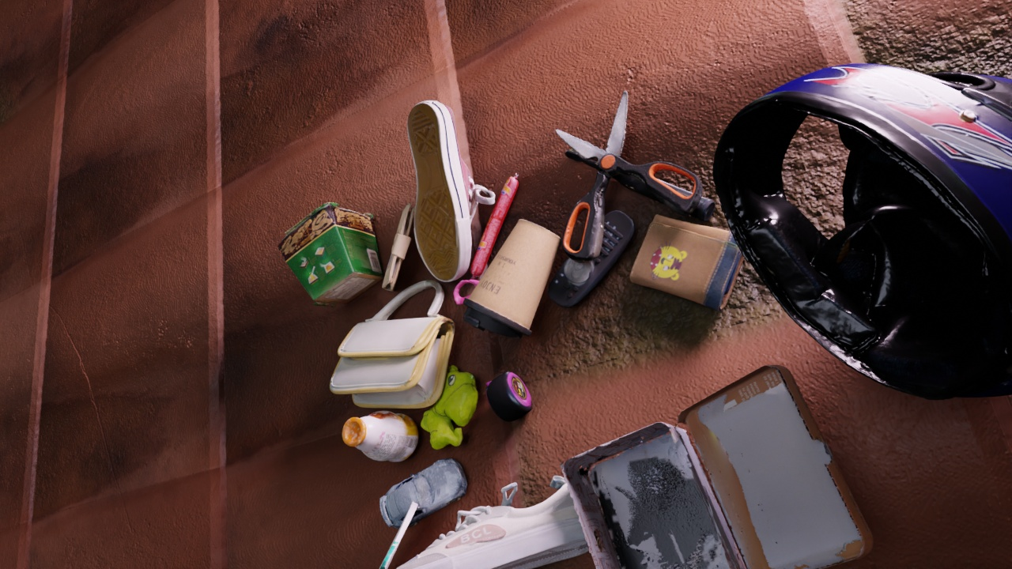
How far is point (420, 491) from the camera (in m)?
0.894
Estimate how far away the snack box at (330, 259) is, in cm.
104.4
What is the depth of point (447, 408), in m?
0.909
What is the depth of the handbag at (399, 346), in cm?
97.3
